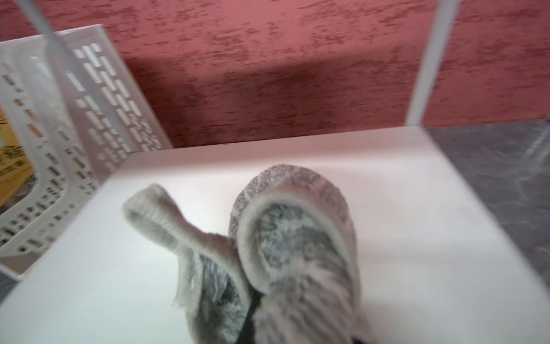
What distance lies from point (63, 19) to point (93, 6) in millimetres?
79

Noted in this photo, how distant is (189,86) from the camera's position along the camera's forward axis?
18.03 inches

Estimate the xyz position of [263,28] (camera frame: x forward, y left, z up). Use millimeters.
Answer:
(366, 20, 245)

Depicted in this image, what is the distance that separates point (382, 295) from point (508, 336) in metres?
0.05

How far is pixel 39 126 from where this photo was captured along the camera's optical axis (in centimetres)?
34.9

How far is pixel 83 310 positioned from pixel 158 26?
0.44 meters

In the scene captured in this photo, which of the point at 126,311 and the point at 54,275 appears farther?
the point at 54,275

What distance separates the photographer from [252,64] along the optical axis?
0.41 metres

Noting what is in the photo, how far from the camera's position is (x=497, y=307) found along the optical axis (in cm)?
9.0

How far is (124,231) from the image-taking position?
0.502 ft

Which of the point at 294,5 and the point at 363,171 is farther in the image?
the point at 294,5

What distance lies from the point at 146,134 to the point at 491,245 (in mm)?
438

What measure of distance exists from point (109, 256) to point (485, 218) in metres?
0.23

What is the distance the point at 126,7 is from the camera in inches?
14.39

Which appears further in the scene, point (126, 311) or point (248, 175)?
point (248, 175)

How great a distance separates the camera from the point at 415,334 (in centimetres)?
8.9

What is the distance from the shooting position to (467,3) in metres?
0.32

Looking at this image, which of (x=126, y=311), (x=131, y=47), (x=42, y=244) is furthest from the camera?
(x=131, y=47)

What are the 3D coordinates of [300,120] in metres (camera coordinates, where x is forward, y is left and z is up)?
(0.485, -0.061, 0.117)

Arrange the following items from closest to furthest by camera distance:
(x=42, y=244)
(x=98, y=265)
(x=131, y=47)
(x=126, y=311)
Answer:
(x=126, y=311)
(x=98, y=265)
(x=42, y=244)
(x=131, y=47)

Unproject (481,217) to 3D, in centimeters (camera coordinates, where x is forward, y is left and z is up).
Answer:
(11.7, -11.8, -2.4)

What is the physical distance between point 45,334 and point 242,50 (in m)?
0.42

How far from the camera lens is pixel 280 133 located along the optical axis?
1.697ft
